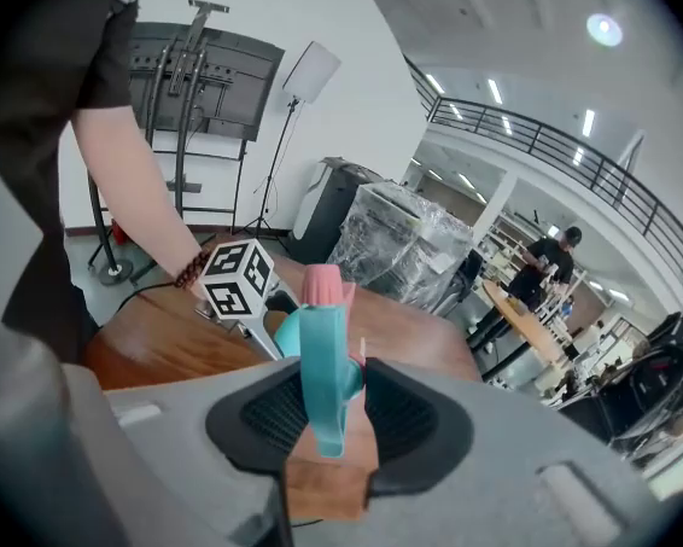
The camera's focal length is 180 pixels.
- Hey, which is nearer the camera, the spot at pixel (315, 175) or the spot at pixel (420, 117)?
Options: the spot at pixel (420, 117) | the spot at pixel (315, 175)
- the spot at pixel (315, 175)
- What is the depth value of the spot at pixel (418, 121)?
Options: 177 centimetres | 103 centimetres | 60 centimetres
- 177 centimetres
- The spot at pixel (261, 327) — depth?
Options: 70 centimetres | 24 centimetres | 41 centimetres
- 24 centimetres
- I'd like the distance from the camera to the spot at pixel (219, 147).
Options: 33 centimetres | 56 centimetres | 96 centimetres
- 96 centimetres
